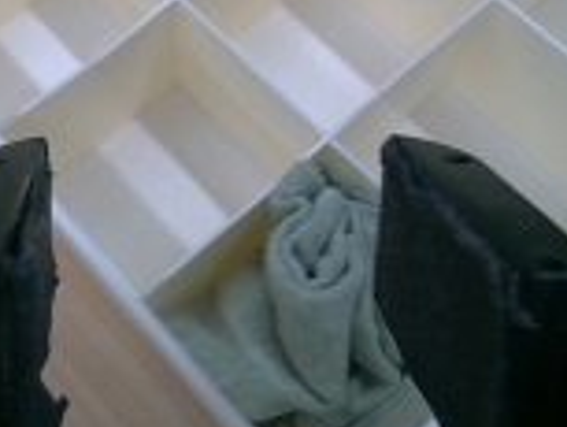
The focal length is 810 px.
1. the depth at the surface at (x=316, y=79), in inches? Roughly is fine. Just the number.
10
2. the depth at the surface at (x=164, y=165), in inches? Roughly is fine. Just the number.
10
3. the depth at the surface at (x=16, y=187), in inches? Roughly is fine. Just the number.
3
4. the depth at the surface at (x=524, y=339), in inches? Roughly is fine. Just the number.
3
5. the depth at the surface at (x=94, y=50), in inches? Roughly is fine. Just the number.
10
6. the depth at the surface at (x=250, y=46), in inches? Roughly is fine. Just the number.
10
